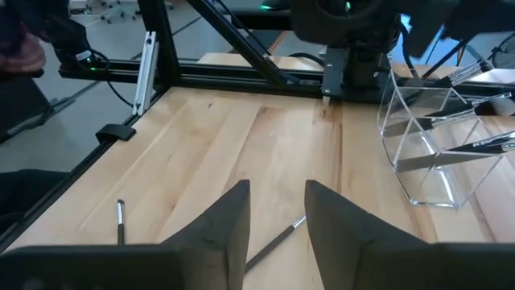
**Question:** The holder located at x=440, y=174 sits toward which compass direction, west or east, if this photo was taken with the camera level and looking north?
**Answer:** east

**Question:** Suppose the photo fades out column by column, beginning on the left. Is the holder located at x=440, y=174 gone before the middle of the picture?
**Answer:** no

